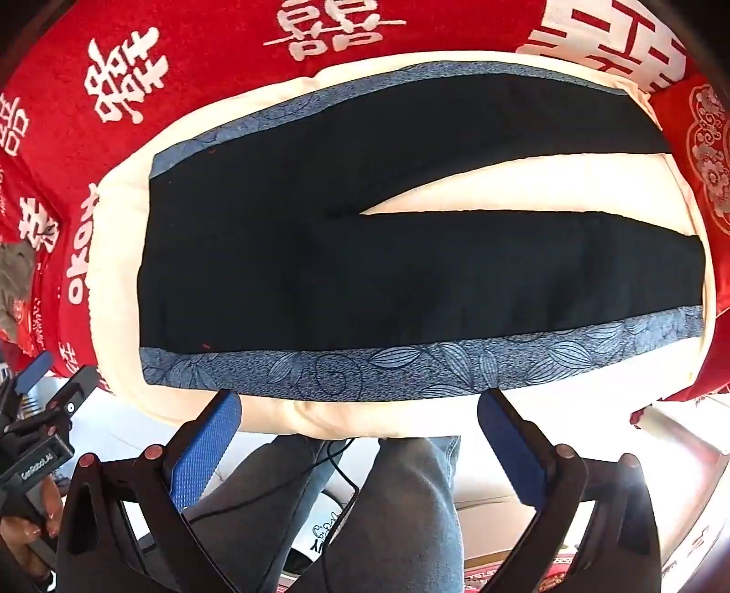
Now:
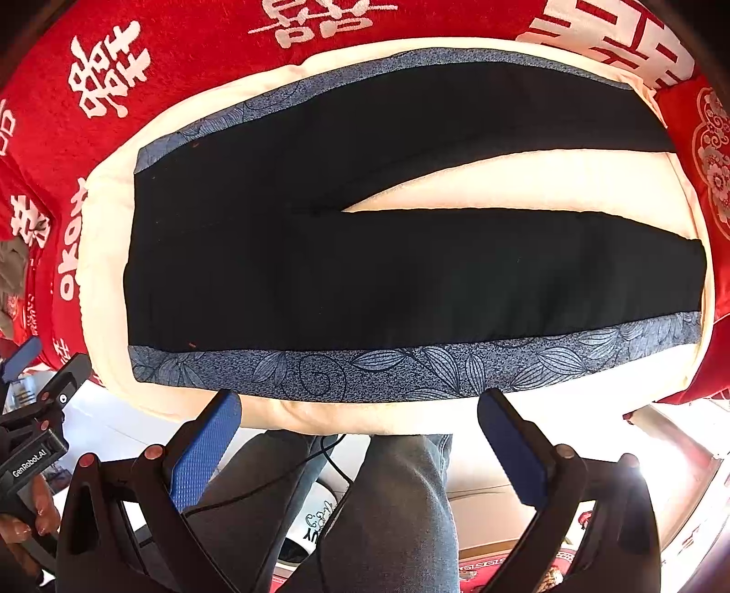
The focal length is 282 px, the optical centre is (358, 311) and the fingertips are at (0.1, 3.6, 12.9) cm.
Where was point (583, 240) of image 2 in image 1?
[586, 239]
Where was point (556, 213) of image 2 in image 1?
[559, 214]
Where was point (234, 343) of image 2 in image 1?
[249, 343]
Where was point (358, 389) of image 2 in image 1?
[374, 388]
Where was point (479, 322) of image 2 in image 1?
[489, 319]
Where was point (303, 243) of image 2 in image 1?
[321, 245]
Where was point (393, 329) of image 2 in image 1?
[407, 328]
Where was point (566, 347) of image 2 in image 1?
[574, 341]
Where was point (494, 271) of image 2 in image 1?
[503, 270]
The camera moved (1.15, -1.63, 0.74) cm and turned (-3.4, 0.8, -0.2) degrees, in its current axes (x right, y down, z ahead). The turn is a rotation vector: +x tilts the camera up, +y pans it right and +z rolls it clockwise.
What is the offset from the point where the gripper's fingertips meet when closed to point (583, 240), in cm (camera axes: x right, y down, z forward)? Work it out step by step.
In image 1: (586, 239)
Lens distortion: too large to triangulate
Depth ≈ 19.6 cm
Right of the camera ≈ 21.3 cm
Down from the camera ≈ -6.7 cm
Offset = (right, down, depth) - fingertips = (21.3, -6.7, 19.6) - (0.1, 3.6, 12.9) = (21.2, -10.3, 6.7) cm
Between the fingers? no
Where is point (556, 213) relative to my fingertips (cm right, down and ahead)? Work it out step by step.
In image 1: (559, 214)
Lens distortion: too large to triangulate
Depth ≈ 20.4 cm
Right of the camera ≈ 18.6 cm
Down from the camera ≈ -9.1 cm
Offset = (right, down, depth) - fingertips = (18.6, -9.1, 20.4) - (0.1, 3.6, 12.9) = (18.5, -12.7, 7.5) cm
Between the fingers? no
